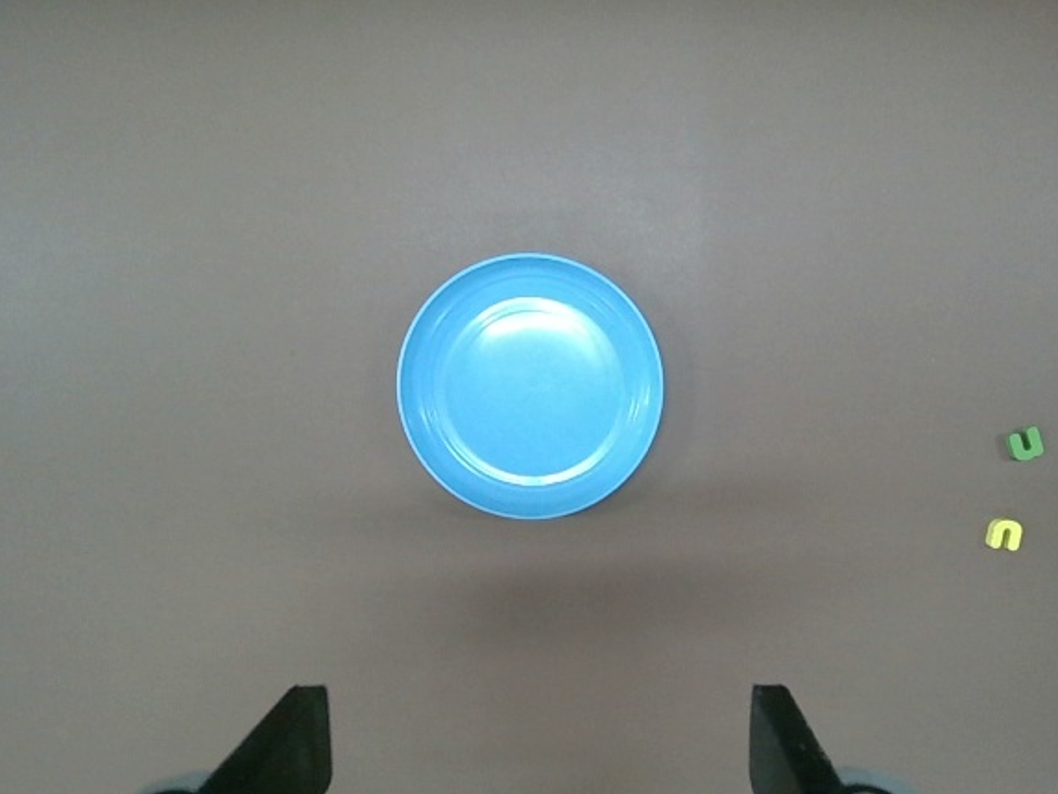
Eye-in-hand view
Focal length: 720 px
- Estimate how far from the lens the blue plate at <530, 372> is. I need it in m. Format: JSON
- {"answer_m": 0.547}
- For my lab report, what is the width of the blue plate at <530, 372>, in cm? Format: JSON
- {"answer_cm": 19.6}
